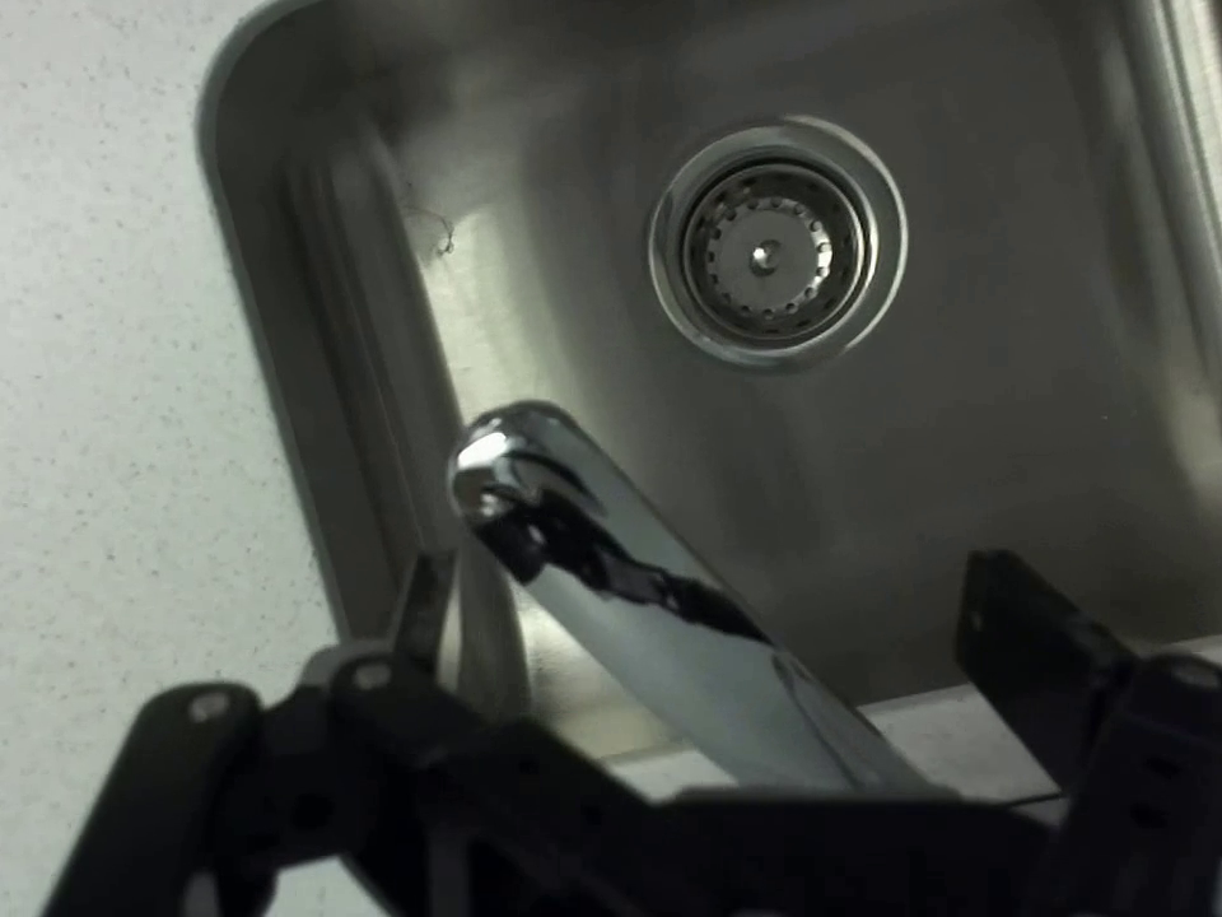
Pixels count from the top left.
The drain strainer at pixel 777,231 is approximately 115mm in width.
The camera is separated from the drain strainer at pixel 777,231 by 445mm.
